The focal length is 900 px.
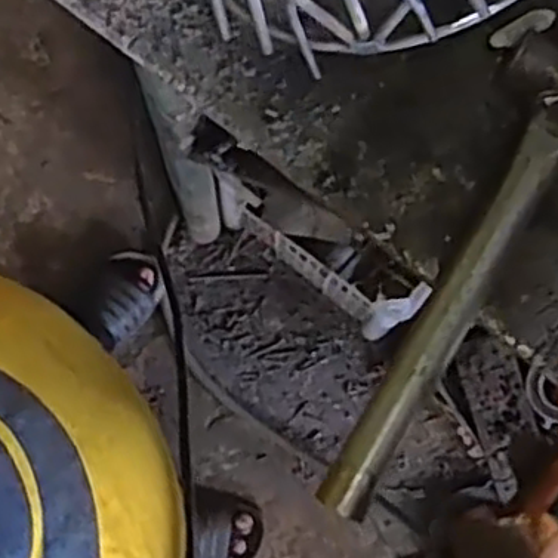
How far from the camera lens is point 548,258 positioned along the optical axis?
16.85 inches

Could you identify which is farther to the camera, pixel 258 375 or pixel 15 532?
pixel 258 375

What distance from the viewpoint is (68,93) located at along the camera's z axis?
4.478 ft

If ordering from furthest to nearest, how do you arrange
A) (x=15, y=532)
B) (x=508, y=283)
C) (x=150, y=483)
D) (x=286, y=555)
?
1. (x=286, y=555)
2. (x=508, y=283)
3. (x=150, y=483)
4. (x=15, y=532)

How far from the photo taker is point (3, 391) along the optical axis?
309 mm

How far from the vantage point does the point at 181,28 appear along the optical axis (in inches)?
17.36

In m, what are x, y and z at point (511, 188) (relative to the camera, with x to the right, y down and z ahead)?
(0.109, -0.042, 0.416)

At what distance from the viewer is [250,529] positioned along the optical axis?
48.86 inches

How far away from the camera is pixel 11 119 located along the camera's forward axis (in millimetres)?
1363

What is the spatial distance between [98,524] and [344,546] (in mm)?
997

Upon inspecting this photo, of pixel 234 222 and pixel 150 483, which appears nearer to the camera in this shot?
pixel 150 483

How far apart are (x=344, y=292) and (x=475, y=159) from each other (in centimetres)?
72.3

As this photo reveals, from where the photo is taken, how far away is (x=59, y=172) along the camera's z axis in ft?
4.383

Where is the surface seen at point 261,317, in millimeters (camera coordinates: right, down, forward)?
(-25, 55, 1311)

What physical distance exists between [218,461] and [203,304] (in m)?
0.222

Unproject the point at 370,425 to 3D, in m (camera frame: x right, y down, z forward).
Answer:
(0.041, 0.064, 0.399)

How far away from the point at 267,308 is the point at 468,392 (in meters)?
0.335

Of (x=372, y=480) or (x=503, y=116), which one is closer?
(x=372, y=480)

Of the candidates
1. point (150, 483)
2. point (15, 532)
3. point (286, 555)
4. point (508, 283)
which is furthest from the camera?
point (286, 555)

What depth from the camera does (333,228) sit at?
115.7 cm

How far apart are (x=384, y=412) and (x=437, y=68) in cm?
17.8

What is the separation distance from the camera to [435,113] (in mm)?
444

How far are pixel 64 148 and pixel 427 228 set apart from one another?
1002mm
